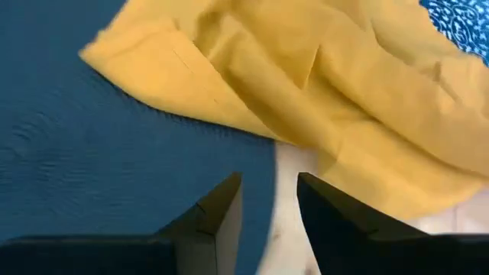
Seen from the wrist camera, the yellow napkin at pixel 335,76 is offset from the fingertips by 3 inches to the right.
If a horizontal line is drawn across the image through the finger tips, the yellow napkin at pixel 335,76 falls above it.
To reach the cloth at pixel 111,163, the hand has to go left.
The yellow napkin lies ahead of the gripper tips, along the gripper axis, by 5 inches.
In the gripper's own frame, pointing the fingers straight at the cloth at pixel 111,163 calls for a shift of 4 inches to the left and 1 inch down.
